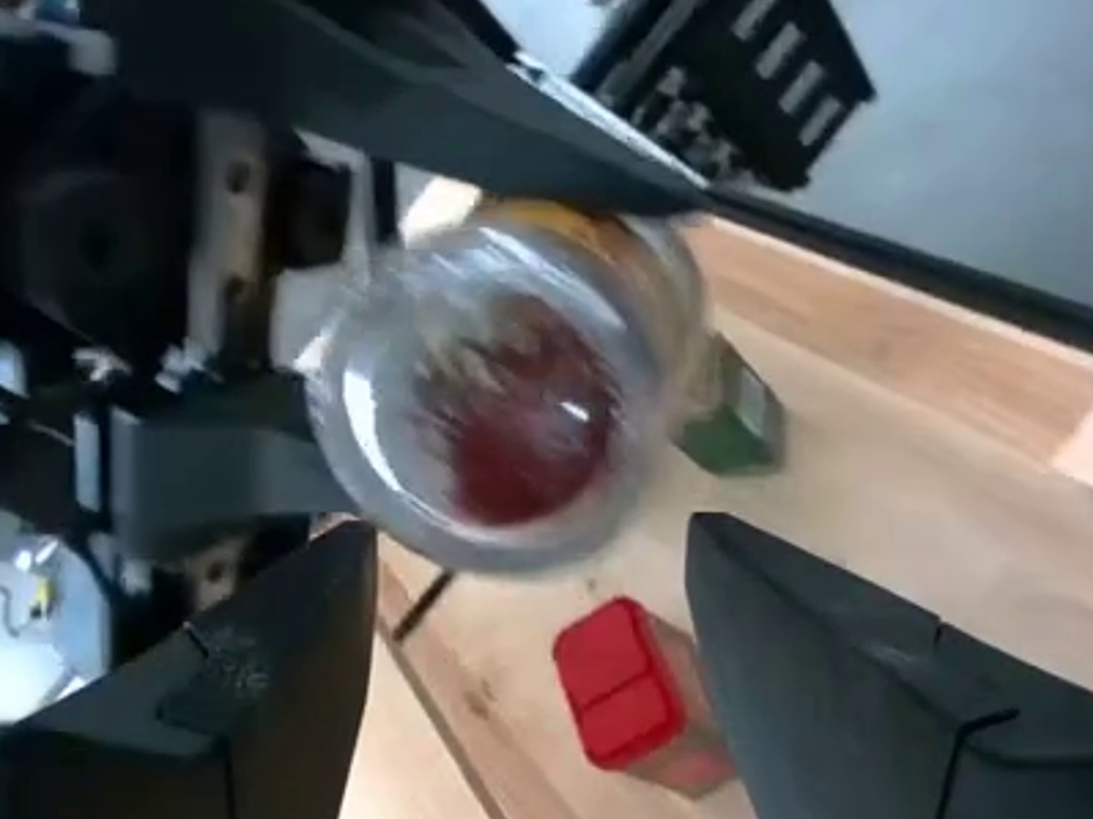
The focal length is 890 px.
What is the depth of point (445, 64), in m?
0.122
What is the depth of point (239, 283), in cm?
16.0
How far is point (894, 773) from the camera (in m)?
0.064
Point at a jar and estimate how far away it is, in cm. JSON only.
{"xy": [494, 393], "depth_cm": 10.1}
